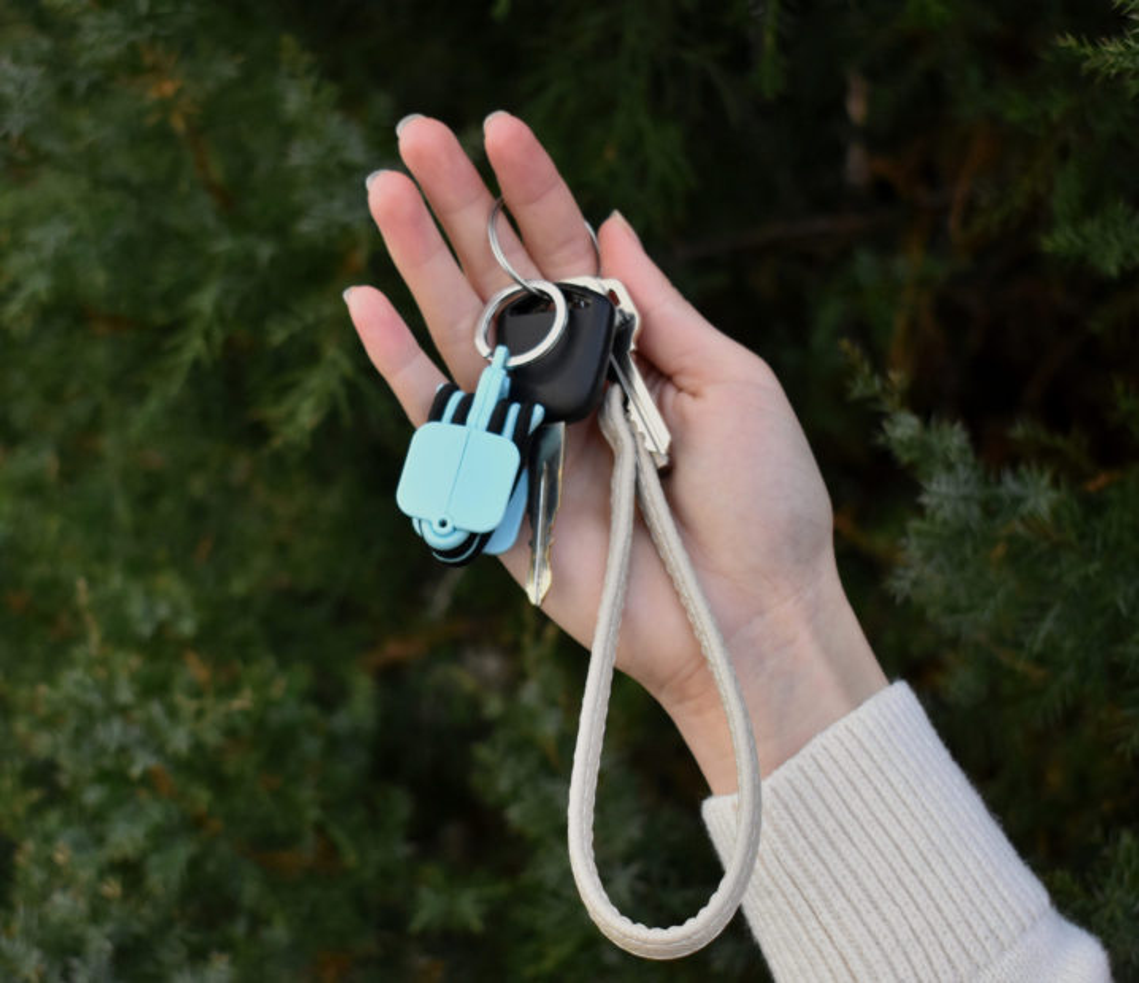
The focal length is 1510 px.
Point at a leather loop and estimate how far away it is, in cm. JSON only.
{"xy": [597, 704], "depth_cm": 37.0}
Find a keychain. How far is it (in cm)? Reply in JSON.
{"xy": [524, 471], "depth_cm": 39.9}
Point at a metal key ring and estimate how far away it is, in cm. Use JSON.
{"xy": [508, 263], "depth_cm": 41.3}
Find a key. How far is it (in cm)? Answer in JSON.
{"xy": [630, 368], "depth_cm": 41.0}
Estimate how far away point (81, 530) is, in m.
0.54
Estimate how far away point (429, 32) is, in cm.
50.8
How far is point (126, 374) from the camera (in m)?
0.51
